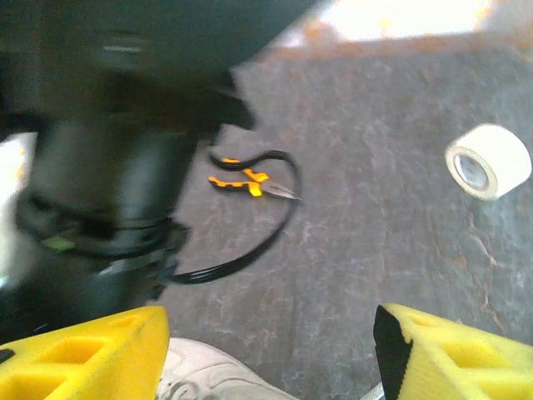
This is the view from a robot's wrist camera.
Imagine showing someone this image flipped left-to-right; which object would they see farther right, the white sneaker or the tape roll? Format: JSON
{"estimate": "the white sneaker"}
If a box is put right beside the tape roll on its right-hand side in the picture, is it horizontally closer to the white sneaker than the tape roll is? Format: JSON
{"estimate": "no"}
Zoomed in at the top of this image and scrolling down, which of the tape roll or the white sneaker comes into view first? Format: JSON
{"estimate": "the tape roll"}
